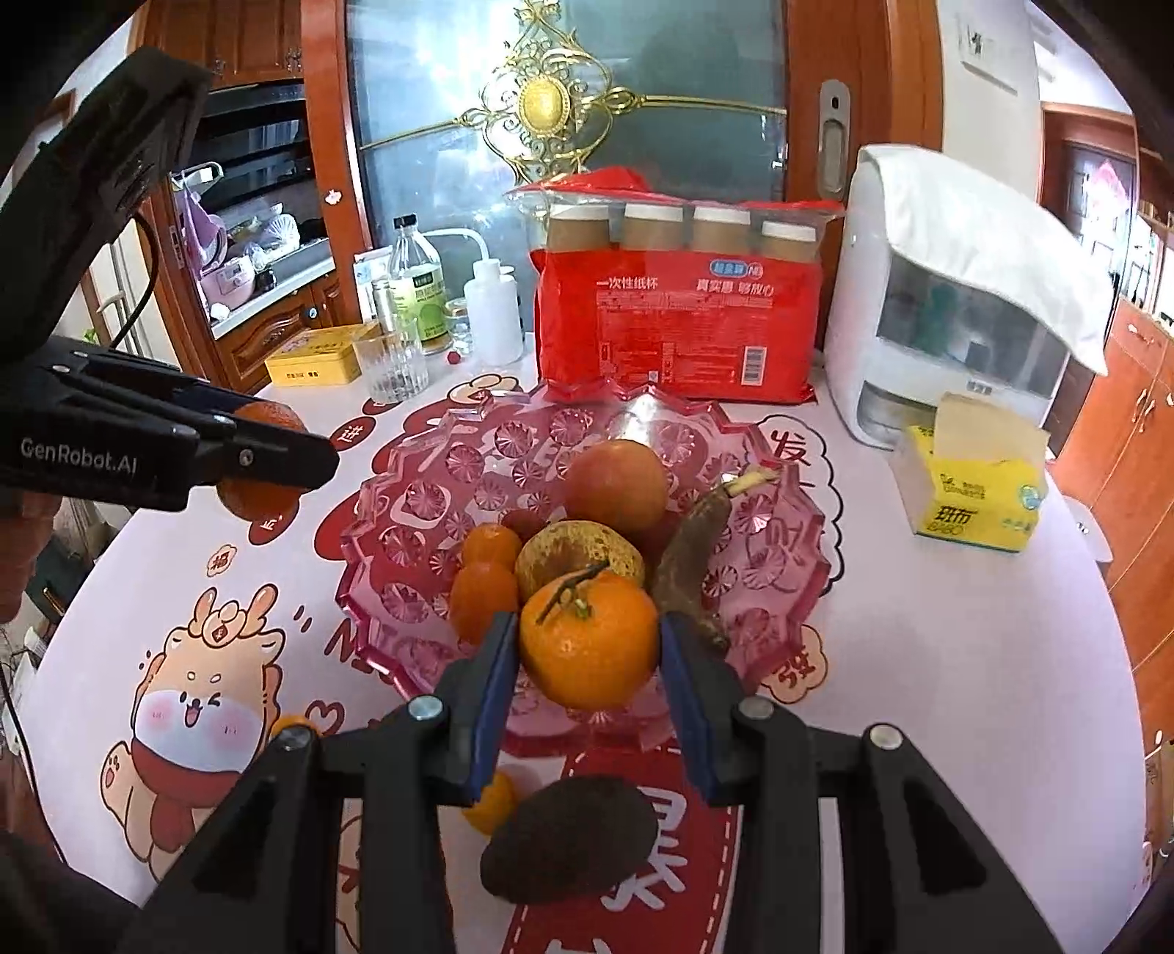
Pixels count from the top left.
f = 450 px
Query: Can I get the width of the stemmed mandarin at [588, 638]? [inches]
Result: about 1.4 inches
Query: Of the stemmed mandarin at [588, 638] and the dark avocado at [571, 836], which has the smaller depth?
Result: the stemmed mandarin
